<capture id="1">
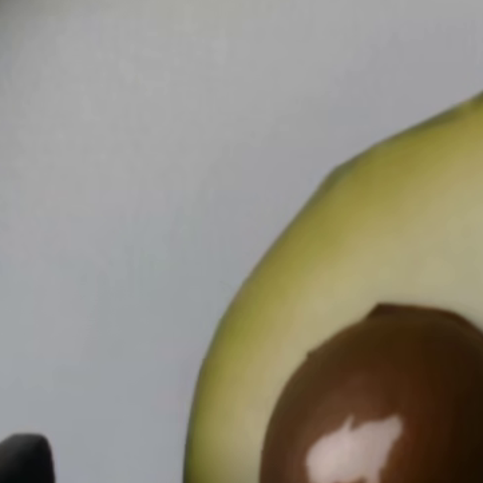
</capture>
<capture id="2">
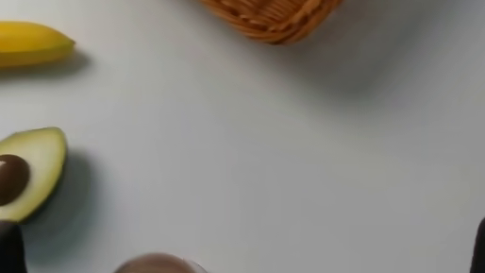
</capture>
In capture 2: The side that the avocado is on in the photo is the left.
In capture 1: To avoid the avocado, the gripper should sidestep left.
